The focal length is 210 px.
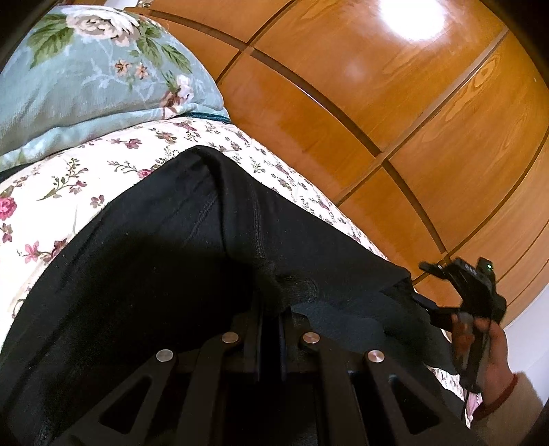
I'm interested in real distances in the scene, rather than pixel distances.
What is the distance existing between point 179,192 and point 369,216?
453 millimetres

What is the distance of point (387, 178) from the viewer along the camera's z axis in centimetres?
41.5

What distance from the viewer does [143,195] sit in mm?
116

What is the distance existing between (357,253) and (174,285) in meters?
0.184

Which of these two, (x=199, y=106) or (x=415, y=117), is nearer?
(x=199, y=106)

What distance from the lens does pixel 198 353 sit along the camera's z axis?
7.0 centimetres

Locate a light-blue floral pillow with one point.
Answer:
(85, 75)

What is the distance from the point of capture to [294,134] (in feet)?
1.321

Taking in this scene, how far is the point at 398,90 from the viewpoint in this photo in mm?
297

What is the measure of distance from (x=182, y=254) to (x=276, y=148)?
374 mm

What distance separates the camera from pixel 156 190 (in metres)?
0.126

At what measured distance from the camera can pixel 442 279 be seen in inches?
9.61

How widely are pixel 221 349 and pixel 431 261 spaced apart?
0.665 m

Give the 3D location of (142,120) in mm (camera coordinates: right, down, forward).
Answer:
(-147, -137, 185)

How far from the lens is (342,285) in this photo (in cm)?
17.3

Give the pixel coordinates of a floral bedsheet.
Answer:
(69, 178)

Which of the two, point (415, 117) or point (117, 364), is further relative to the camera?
point (415, 117)

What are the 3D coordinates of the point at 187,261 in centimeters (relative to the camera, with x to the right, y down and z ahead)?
(-4.9, 1.4, 11.9)

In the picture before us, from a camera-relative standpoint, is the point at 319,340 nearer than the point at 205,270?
Yes

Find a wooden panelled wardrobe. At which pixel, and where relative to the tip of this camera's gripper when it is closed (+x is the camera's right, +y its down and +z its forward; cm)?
(377,102), offset (22.3, -31.5, 19.7)
